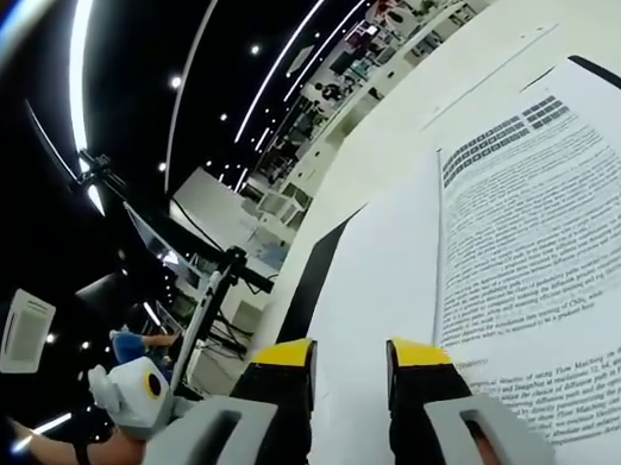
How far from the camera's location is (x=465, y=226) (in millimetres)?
142

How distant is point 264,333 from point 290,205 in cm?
289.0

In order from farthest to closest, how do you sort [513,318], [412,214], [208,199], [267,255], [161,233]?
[208,199] > [267,255] > [161,233] > [412,214] > [513,318]

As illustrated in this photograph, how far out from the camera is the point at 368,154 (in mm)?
525

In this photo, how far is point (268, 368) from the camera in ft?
0.252

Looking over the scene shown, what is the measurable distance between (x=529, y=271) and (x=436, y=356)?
0.061 meters

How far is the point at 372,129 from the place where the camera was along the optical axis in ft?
2.097

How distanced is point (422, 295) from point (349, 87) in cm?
549.1

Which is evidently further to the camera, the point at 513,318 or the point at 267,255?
the point at 267,255

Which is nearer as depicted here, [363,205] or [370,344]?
[370,344]

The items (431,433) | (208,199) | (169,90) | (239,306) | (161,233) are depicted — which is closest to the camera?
(431,433)

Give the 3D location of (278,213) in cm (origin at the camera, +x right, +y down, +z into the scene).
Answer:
(-43.3, -25.8, 341.7)

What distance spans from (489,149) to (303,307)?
0.295 metres

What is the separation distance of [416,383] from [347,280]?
19.4 cm

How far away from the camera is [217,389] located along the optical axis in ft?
4.636

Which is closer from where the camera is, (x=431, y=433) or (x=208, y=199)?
(x=431, y=433)

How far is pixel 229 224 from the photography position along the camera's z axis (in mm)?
4308

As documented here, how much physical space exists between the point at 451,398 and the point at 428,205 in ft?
0.561

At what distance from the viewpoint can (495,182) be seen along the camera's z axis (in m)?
0.133

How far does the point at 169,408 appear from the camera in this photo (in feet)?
0.601

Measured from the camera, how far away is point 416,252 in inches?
7.04

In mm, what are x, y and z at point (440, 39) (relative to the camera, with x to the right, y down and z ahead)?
(2149, -3482, 3035)

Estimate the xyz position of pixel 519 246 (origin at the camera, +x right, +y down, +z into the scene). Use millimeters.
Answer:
(105, 7, 95)
